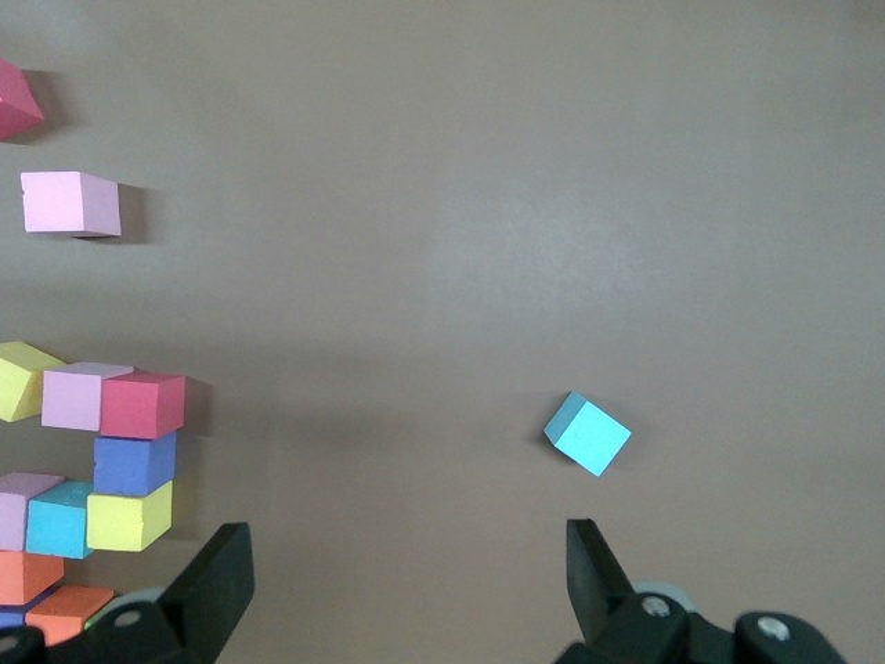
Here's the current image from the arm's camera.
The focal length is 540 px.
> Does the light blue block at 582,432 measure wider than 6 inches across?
no
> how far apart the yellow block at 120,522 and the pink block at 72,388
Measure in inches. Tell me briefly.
Roughly 5.9 inches in a straight line.
